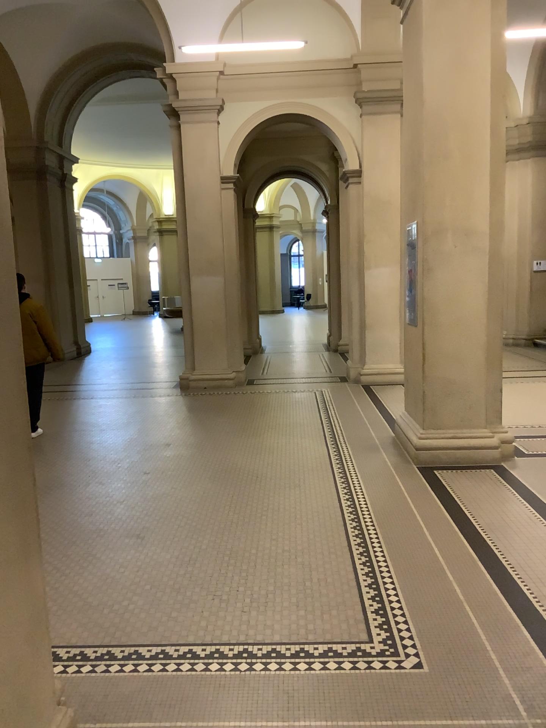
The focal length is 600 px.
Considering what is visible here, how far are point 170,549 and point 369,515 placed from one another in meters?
1.34

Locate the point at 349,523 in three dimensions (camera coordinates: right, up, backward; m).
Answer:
(0.51, -1.10, -3.97)

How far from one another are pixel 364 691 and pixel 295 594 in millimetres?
776

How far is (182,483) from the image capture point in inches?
191

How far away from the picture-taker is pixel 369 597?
3.06 metres

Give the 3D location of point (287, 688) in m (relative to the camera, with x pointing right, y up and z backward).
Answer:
(0.06, -1.33, -2.41)

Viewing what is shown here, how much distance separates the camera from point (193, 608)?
301 centimetres

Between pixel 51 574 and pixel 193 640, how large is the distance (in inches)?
43.6

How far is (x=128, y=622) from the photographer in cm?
289

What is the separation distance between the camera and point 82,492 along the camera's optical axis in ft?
15.4

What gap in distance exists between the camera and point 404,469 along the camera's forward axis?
16.2 ft

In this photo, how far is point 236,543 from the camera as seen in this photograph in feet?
12.3

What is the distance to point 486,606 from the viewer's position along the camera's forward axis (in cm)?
294

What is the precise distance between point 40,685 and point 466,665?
5.49 ft

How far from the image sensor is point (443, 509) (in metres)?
4.13

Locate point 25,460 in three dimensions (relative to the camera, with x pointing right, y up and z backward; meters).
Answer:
(-0.74, -0.31, -1.82)
